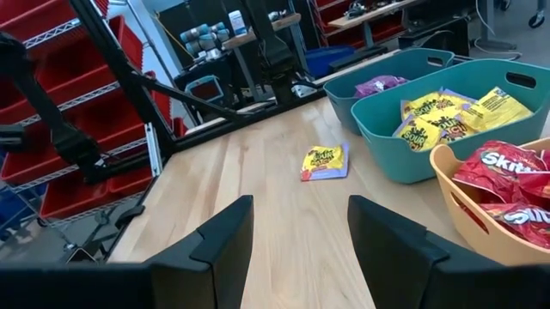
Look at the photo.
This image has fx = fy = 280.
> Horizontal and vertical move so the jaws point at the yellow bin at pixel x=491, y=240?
13.7 centimeters to the right / 6.5 centimeters down
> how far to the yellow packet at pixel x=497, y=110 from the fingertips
34.2 centimeters
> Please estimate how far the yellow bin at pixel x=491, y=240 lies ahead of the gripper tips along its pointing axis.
6.0 centimeters
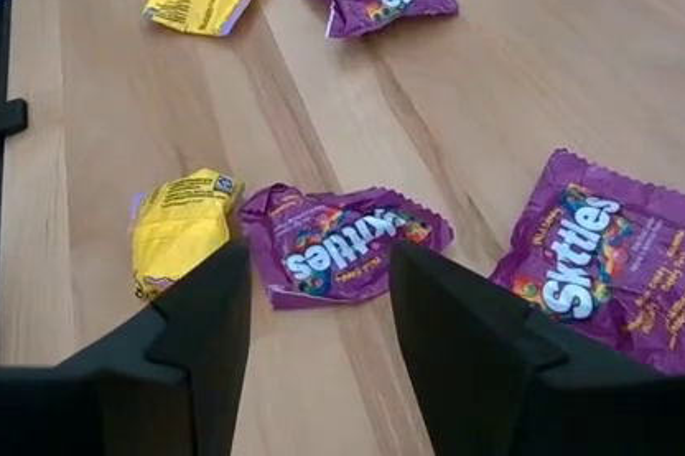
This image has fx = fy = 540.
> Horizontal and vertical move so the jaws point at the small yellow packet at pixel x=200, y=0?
5.7 centimeters to the left / 3.3 centimeters up
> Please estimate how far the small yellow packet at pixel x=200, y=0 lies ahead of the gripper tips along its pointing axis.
25.5 centimeters
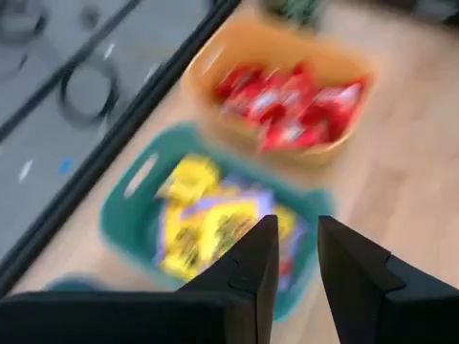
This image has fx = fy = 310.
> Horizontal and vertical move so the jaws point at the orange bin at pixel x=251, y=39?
4.3 centimeters to the left / 8.6 centimeters up
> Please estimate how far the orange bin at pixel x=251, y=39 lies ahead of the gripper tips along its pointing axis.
36.6 centimeters
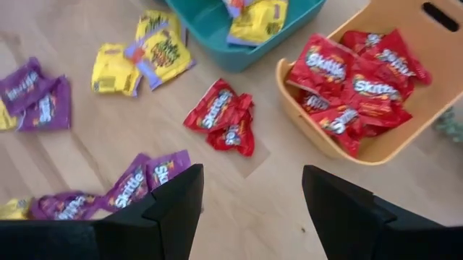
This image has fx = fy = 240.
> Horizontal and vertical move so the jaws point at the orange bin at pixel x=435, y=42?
23.3 centimeters to the right / 5.7 centimeters up
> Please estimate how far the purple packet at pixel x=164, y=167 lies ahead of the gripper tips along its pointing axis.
17.3 centimeters
